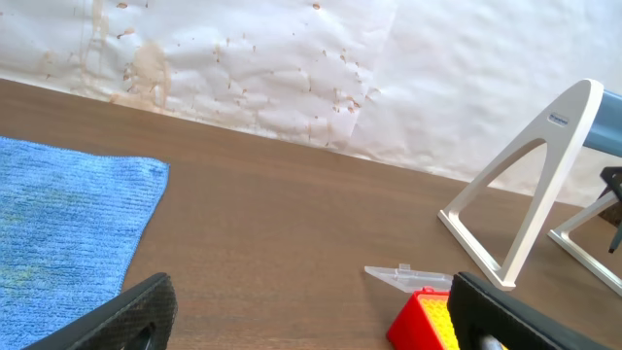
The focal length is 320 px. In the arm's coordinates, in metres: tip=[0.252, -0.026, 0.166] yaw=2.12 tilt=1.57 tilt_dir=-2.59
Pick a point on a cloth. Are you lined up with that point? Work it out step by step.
Cloth: at (58, 224)
Going straight down, the gripper lands: below the image
Offset right in the image ≈ -0.199 m
Offset up in the image ≈ 0.157 m
Image right, in the arm's axes = (cos(yaw), sin(yaw)) = (cos(2.12), sin(2.12)) = (-0.522, 0.853)
Image up, in the arm's axes = (-sin(yaw), cos(yaw)) = (-0.853, -0.522)
Move = offset right × image right + offset up × image up = -0.199 × (-0.522, 0.853) + 0.157 × (-0.853, -0.522) = (-0.030, -0.252) m
Goal = tip + move = (0.252, -0.026) + (-0.030, -0.252) = (0.222, -0.278) m
Distance to move = √((-0.030)² + (-0.252)²) = 0.254 m
Lined up (within 0.02 m)? 0.254 ≥ 0.02, so no
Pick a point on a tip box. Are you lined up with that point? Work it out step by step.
Tip box: at (422, 316)
Going straight down, the gripper lands: below the image
Offset right in the image ≈ 0.146 m
Offset up in the image ≈ 0.132 m
Image right, in the arm's axes = (cos(yaw), sin(yaw)) = (cos(2.12), sin(2.12)) = (-0.522, 0.853)
Image up, in the arm's axes = (-sin(yaw), cos(yaw)) = (-0.853, -0.522)
Move = offset right × image right + offset up × image up = 0.146 × (-0.522, 0.853) + 0.132 × (-0.853, -0.522) = (-0.189, 0.056) m
Goal = tip + move = (0.252, -0.026) + (-0.189, 0.056) = (0.063, 0.030) m
Distance to move = √((-0.189)² + 0.056²) = 0.197 m
Lined up (within 0.02 m)? 0.197 ≥ 0.02, so no
